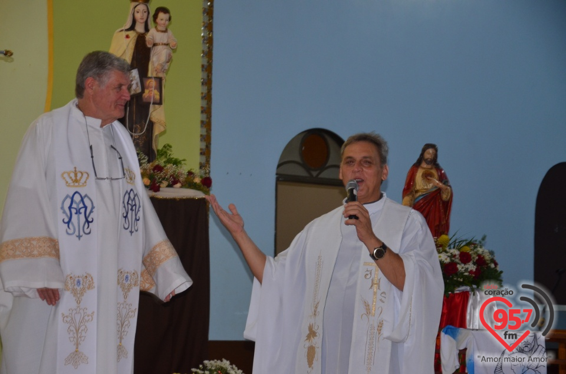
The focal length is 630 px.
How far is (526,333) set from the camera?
7.23 m

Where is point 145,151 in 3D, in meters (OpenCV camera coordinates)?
(-1.62, -0.42, 7.41)

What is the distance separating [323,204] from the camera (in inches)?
363

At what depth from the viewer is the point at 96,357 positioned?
3.54 metres

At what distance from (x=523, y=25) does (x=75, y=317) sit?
9.31 m

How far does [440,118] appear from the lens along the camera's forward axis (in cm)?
978

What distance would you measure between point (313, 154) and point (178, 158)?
216cm

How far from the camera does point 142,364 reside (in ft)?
22.2

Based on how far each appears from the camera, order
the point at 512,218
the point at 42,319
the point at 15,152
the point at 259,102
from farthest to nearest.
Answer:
the point at 512,218
the point at 259,102
the point at 15,152
the point at 42,319

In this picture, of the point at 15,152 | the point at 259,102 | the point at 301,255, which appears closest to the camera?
the point at 301,255

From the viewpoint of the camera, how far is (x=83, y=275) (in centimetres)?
357

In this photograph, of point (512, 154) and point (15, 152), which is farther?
point (512, 154)

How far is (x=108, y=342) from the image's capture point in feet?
11.8

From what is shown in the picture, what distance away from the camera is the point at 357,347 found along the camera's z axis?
12.2ft

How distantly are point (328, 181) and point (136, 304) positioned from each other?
5.60 metres

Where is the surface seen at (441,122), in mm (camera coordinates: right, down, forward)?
(2481, -1013, 9789)

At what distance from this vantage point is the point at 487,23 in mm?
10234

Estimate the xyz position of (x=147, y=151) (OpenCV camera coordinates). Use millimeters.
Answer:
(-1604, -419, 7430)

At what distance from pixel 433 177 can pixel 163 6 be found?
14.3ft

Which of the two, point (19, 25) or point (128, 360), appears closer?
point (128, 360)

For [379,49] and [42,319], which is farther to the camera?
[379,49]

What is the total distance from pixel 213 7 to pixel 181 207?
2.81 metres

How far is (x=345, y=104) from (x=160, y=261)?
568cm
